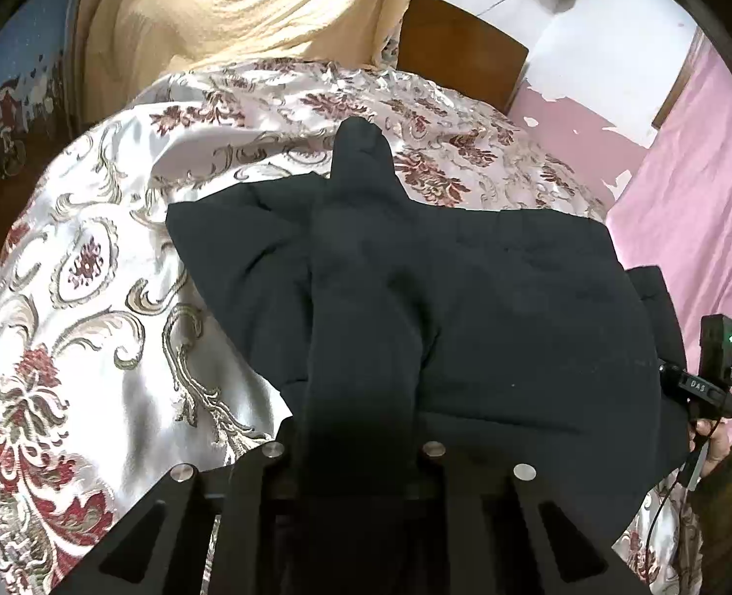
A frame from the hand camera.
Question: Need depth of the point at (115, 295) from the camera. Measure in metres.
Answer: About 0.156 metres.

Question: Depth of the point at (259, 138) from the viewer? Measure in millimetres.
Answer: Maybe 312 millimetres.

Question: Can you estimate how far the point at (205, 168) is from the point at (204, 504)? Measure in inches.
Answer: Approximately 12.9 inches.

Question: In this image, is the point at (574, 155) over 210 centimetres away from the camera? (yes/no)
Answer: No

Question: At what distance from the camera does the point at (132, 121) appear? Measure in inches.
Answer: Depth: 9.0 inches.

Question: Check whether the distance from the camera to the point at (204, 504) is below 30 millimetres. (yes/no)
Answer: No

